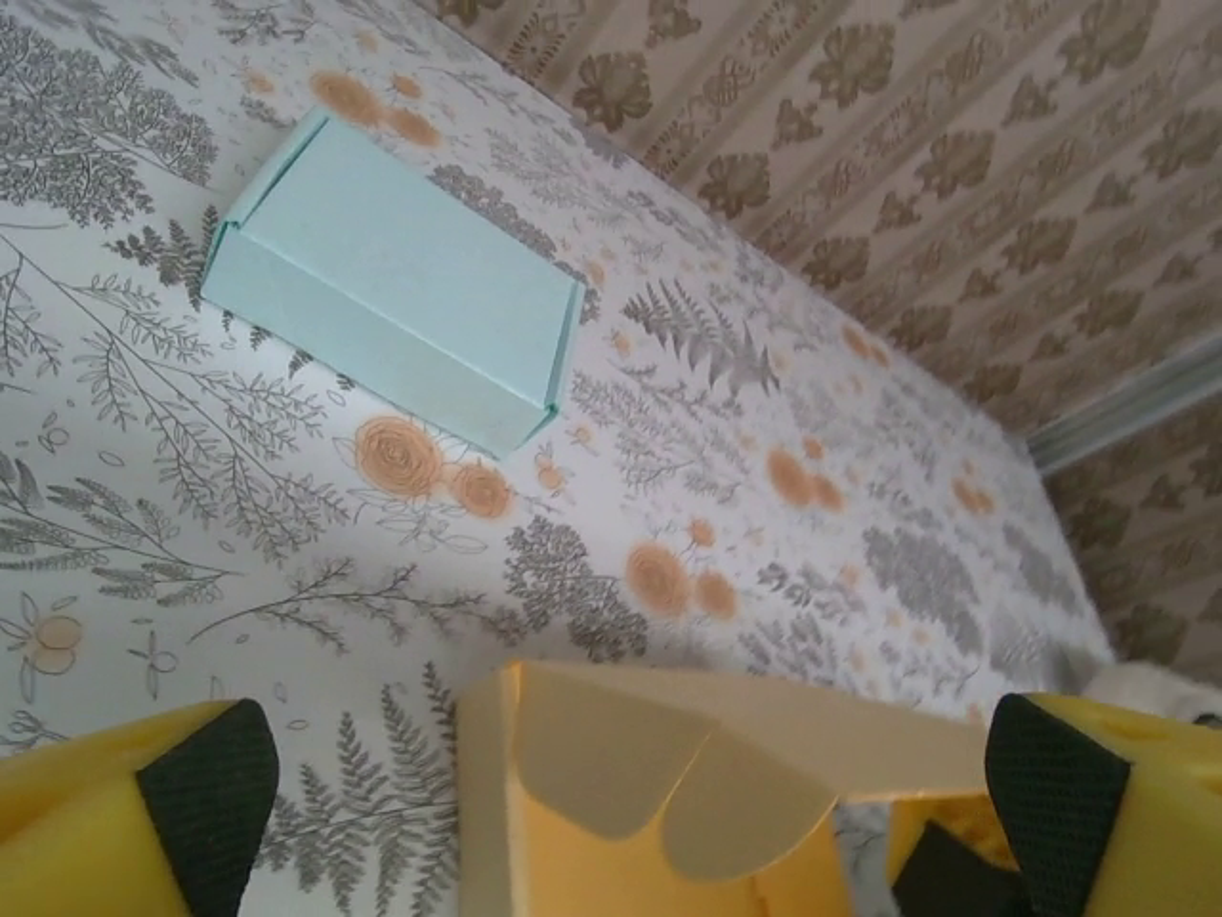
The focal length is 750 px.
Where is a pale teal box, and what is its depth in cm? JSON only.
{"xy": [340, 253], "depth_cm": 30.6}
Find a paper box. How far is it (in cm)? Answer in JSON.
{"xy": [625, 791], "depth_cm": 19.8}
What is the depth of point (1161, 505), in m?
0.826
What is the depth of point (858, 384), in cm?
68.2
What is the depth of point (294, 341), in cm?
31.6
